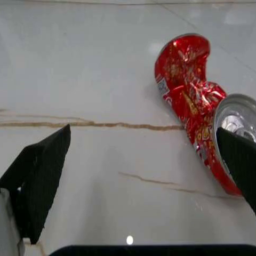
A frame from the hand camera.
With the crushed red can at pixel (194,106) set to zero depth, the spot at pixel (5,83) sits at 70 millimeters.
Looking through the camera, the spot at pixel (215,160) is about 125 millimeters away.
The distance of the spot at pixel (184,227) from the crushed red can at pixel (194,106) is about 77 millimeters.
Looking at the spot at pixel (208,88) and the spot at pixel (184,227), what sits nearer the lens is the spot at pixel (184,227).
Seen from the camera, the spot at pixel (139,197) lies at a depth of 130 millimeters.
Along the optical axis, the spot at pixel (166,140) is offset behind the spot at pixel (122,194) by 28 millimeters.
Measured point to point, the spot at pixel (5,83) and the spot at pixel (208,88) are 244 millimeters apart.
